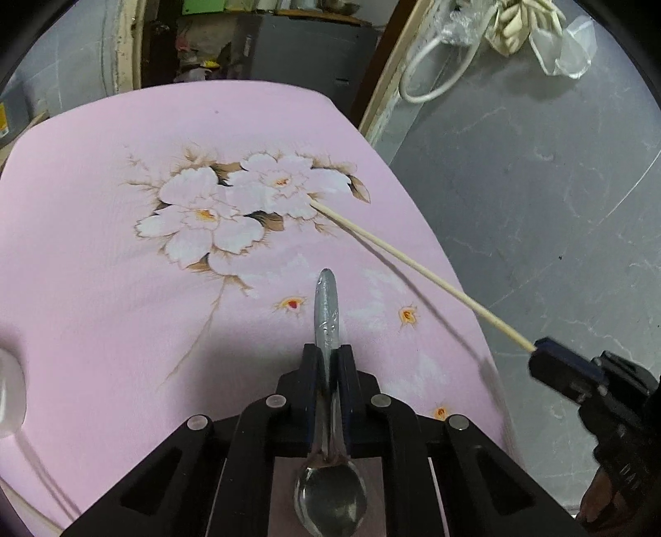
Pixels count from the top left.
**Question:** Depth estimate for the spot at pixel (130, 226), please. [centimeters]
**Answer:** 13.6cm

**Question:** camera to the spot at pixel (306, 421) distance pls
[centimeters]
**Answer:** 7.3cm

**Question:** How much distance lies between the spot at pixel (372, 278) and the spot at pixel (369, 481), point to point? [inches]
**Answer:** 4.8in

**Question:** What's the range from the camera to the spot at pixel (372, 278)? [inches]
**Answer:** 6.4in

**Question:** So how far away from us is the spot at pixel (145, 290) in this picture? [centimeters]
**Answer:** 12.0cm

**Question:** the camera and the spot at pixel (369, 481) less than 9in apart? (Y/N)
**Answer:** Y

